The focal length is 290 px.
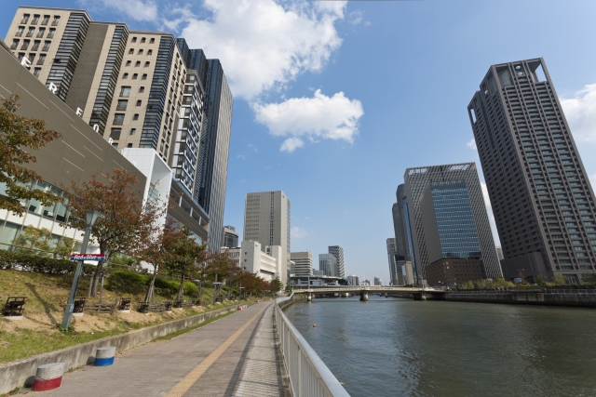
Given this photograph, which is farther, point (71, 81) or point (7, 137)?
point (71, 81)

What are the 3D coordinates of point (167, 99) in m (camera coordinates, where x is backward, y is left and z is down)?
(-58.75, 26.64, -20.29)

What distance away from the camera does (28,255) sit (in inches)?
596

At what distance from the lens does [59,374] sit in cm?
629

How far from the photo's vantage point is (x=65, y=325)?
9734 mm

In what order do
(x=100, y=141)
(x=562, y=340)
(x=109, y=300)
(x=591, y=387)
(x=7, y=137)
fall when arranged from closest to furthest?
(x=7, y=137), (x=591, y=387), (x=109, y=300), (x=562, y=340), (x=100, y=141)

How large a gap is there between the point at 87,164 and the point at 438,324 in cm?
4120

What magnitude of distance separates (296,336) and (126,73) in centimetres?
6980

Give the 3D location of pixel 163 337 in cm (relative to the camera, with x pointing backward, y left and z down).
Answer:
(-1359, 634, 653)

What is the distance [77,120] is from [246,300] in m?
41.3

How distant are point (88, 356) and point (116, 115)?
192 ft

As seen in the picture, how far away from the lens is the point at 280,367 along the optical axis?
25.7ft

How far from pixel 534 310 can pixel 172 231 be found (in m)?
52.9

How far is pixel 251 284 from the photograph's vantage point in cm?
6116

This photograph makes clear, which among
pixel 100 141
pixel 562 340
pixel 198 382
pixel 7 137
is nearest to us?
pixel 198 382

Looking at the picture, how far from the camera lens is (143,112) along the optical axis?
5441 cm

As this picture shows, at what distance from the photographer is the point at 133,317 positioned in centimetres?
1441

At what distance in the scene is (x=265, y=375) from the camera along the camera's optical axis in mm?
7082

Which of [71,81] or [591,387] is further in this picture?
[71,81]

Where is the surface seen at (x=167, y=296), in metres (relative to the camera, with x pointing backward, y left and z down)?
(-26.58, 12.05, 9.01)

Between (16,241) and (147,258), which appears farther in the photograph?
(16,241)

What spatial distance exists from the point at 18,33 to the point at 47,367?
78108 millimetres

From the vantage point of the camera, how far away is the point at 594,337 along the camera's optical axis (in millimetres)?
20922
